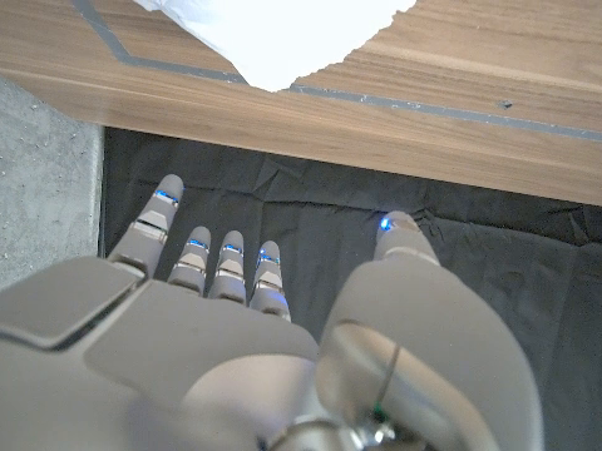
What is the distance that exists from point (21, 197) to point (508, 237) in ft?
3.335

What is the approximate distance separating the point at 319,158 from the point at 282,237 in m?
0.205

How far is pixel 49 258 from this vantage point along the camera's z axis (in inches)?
19.89

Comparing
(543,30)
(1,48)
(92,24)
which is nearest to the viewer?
(543,30)

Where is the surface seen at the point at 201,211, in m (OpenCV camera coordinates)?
(-0.241, -0.032, 0.652)

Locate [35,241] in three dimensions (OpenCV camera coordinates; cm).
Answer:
(-47.9, 2.6, 47.0)

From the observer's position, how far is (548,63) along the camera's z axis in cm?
24.4

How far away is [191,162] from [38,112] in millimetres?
271

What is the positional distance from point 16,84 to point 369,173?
657mm

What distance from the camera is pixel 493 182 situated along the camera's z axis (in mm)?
573

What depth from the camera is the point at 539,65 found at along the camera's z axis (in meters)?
0.248

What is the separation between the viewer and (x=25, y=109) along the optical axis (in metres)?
0.424

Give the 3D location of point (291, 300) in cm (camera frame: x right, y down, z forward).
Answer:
(-2.5, 17.4, 69.3)

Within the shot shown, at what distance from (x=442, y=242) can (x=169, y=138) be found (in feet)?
2.266

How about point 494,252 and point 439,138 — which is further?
point 494,252

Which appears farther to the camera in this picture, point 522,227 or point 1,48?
point 522,227

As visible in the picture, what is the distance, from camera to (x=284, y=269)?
2.243 feet

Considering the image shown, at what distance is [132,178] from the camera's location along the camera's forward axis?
63.1 centimetres

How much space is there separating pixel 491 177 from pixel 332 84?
0.402 meters

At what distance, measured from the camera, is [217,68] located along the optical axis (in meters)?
0.299

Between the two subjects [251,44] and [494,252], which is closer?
[251,44]

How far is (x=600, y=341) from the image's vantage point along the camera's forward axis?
2.455ft

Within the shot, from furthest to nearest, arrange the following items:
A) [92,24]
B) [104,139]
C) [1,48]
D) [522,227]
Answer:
1. [522,227]
2. [104,139]
3. [1,48]
4. [92,24]
